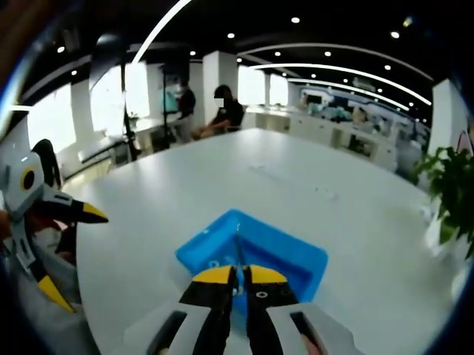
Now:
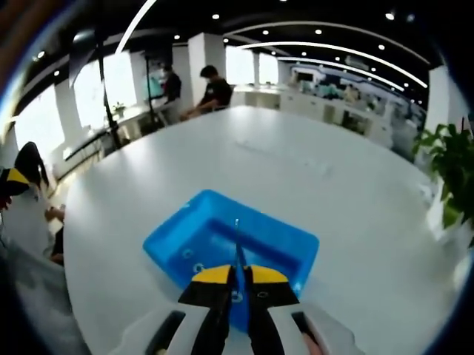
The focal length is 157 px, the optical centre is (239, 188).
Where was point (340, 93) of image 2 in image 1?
[347, 115]
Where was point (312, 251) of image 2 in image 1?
[322, 263]
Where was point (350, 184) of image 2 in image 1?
[354, 207]
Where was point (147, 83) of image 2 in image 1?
[163, 97]
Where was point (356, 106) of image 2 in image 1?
[363, 129]
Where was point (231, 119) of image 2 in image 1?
[244, 142]
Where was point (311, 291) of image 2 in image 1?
[319, 298]
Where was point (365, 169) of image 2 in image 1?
[369, 193]
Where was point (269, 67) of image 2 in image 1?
[279, 88]
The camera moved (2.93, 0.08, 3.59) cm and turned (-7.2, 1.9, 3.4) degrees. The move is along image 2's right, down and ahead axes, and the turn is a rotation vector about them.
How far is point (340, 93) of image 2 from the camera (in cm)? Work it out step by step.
Same point in image 1: (347, 115)
Lens distortion: too large to triangulate
Estimated depth ≈ 323.9 cm
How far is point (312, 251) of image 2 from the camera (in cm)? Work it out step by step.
Same point in image 1: (322, 263)
Lens distortion: too large to triangulate
Estimated depth ≈ 14.9 cm
